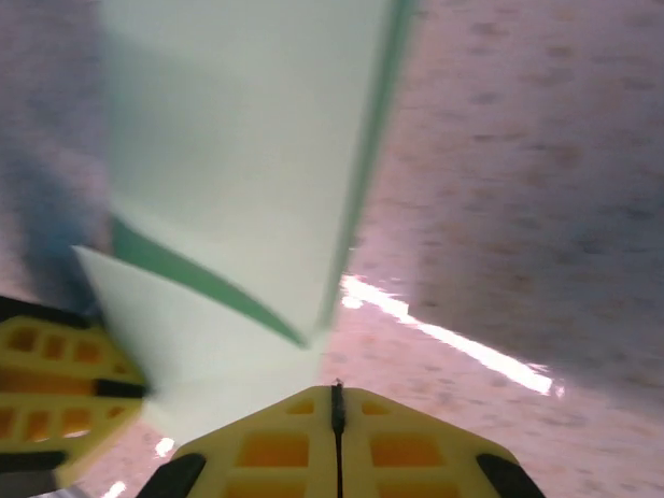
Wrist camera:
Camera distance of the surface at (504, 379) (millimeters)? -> About 105 millimeters.
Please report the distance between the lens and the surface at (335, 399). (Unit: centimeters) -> About 8.1 centimeters.
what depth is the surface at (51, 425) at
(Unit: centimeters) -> About 14.8 centimeters.
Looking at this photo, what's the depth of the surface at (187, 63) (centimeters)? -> About 12.1 centimeters.
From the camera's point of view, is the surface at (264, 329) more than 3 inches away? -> Yep.
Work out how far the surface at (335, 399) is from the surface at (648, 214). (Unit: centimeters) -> About 7.0 centimeters.
